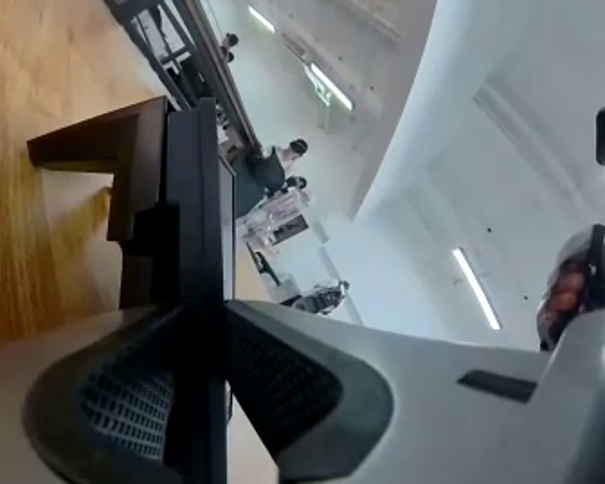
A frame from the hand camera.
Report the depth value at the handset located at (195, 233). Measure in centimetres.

9.7cm

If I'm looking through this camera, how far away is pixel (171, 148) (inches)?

3.7in

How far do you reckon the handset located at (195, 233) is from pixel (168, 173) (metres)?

0.026m

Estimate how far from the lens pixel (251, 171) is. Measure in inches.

58.2in

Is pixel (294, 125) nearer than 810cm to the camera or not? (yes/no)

Yes

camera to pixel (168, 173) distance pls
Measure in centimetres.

9.4cm

